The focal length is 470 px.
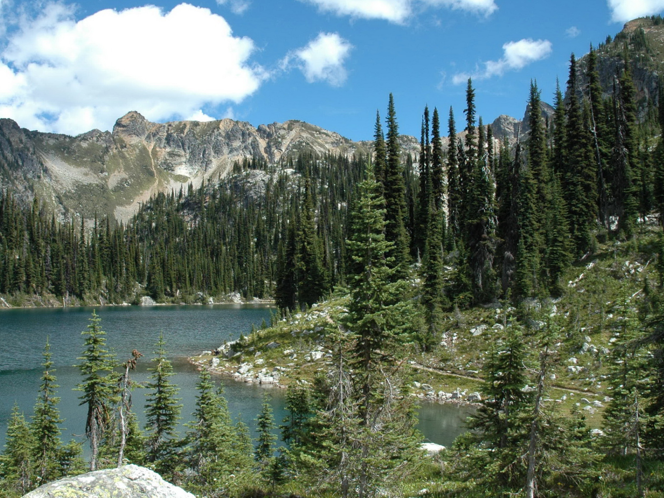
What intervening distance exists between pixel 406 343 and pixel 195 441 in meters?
10.2

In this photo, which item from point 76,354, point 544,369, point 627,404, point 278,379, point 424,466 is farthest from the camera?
point 76,354

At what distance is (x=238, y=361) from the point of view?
5219 cm

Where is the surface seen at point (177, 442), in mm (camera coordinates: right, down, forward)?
(-6676, 8380, 19903)

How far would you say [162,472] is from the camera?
63.9 ft

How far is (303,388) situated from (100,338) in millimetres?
10150

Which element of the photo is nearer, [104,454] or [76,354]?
[104,454]

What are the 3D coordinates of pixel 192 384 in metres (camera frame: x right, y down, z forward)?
(-13.32, 12.99, 44.12)

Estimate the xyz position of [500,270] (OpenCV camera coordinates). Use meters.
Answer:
(17.50, 2.24, 49.55)

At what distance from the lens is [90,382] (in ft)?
66.1

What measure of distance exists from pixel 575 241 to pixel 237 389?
36.9 metres

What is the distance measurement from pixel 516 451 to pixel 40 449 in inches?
838

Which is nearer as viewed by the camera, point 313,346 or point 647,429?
point 647,429

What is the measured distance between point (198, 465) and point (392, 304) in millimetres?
10501

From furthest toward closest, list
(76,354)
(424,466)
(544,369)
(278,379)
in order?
(76,354) > (278,379) > (424,466) > (544,369)

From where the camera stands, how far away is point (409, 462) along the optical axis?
1546 cm

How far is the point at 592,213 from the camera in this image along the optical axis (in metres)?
51.0

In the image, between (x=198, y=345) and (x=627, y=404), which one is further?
(x=198, y=345)

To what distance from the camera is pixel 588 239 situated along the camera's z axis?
4784 centimetres

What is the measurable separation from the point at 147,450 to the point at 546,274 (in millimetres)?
39709

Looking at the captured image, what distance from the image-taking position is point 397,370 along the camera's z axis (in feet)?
51.9

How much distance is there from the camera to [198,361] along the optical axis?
5465 cm

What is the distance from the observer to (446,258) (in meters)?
60.2
